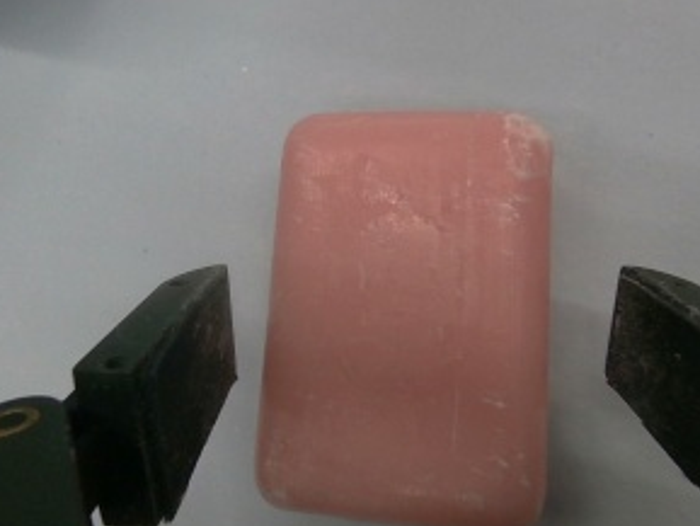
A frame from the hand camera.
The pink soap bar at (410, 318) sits 9.4 centimeters from the camera.
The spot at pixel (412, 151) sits 9.8 centimeters from the camera.
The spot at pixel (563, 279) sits 11.3 centimeters from the camera.
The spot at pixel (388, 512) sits 9.0 centimeters from the camera.
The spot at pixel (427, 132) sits 9.8 centimeters from the camera.
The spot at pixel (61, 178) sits 14.5 centimeters from the camera.
